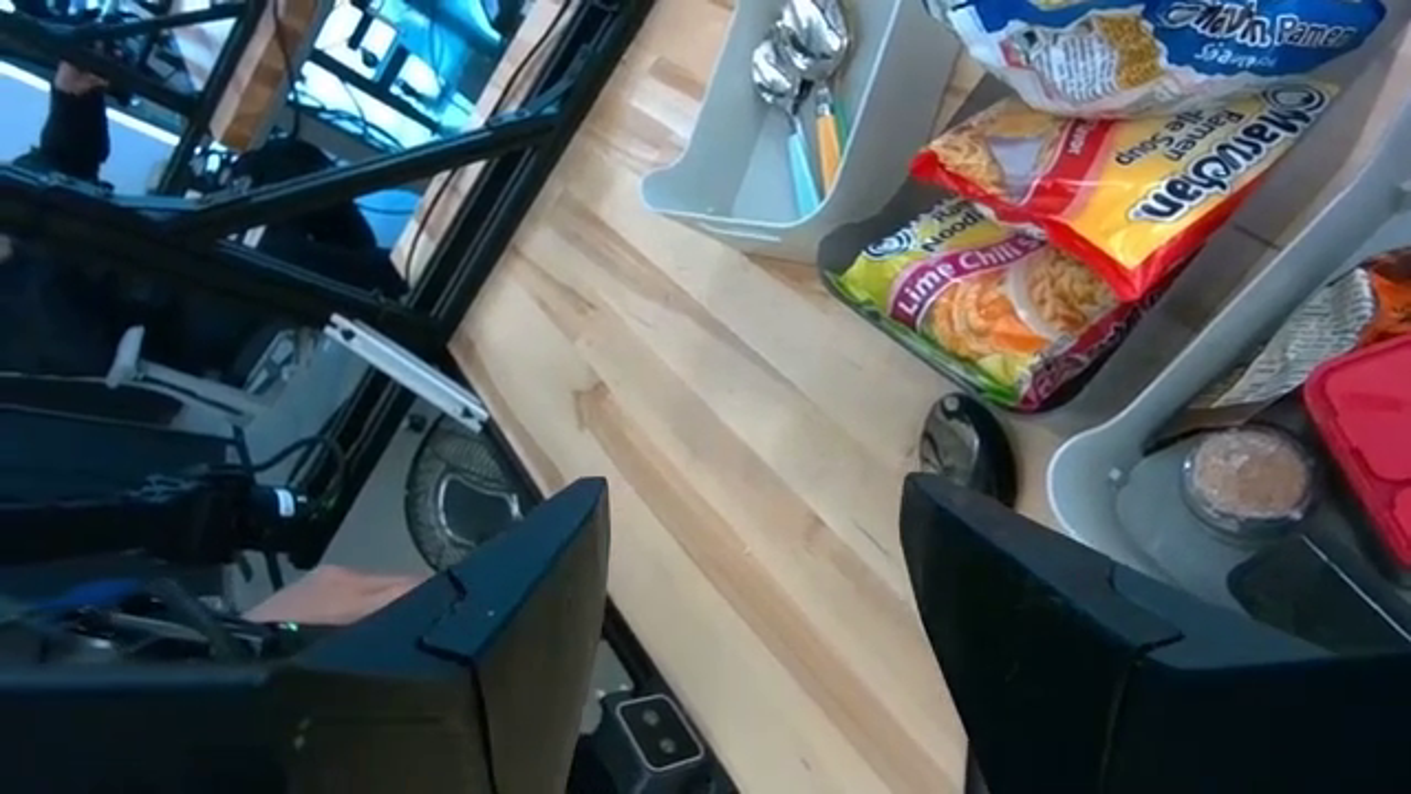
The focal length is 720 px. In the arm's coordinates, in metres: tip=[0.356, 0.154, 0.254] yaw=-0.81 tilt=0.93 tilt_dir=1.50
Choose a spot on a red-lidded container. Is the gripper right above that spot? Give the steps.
Red-lidded container: pixel (1359, 384)
Spot straight below the gripper: (1140, 564)
Error right in the image ≈ 0.077 m
Error up in the image ≈ 0.047 m
Image right, in the arm's axes = (cos(yaw), sin(yaw)) = (cos(-0.81), sin(-0.81)) = (0.689, -0.724)
Image up, in the arm's axes = (-sin(yaw), cos(yaw)) = (0.724, 0.689)
Move = error right * image right + error up * image up = 0.077 * (0.689, -0.724) + 0.047 * (0.724, 0.689) = (0.087, -0.023) m
New position = tip + move = (0.356, 0.154) + (0.087, -0.023) = (0.443, 0.131) m
Distance to move = sqrt(0.087^2 + (-0.023)^2) = 0.090 m
Lined up (within 0.02 m)? 0.090 >= 0.02, so no
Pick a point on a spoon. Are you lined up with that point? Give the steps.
Spoon: pixel (777, 78)
Spot straight below the gripper: (1140, 564)
Error right in the image ≈ -0.158 m
Error up in the image ≈ 0.307 m
Image right, in the arm's axes = (cos(yaw), sin(yaw)) = (cos(-0.81), sin(-0.81)) = (0.689, -0.724)
Image up, in the arm's axes = (-sin(yaw), cos(yaw)) = (0.724, 0.689)
Move = error right * image right + error up * image up = -0.158 * (0.689, -0.724) + 0.307 * (0.724, 0.689) = (0.113, 0.326) m
New position = tip + move = (0.356, 0.154) + (0.113, 0.326) = (0.469, 0.480) m
Distance to move = sqrt(0.113^2 + 0.326^2) = 0.345 m
Lined up (within 0.02 m)? 0.345 >= 0.02, so no
